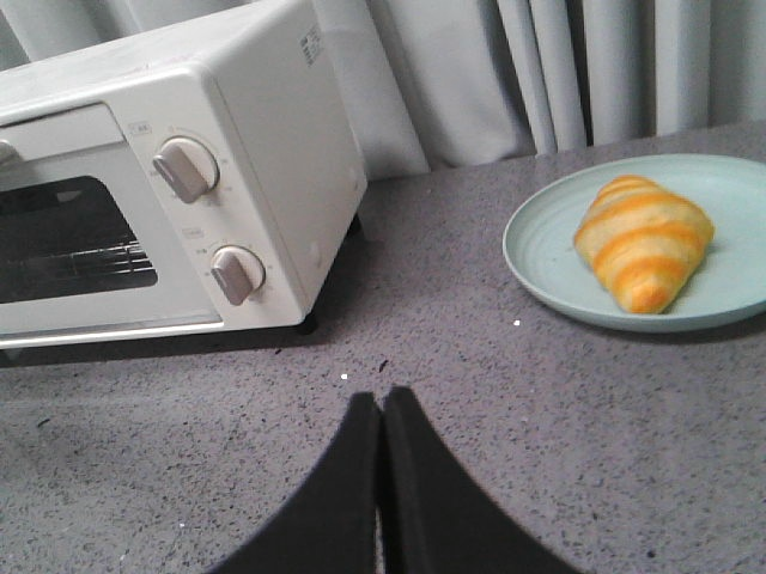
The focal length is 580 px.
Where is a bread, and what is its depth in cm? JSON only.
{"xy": [642, 243], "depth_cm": 36.1}
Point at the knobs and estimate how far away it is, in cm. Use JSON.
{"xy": [186, 168], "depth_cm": 34.4}
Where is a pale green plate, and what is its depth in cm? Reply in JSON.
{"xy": [545, 257], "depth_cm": 44.1}
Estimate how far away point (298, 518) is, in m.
0.072
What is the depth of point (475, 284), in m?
0.445
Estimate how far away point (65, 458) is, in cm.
40.0
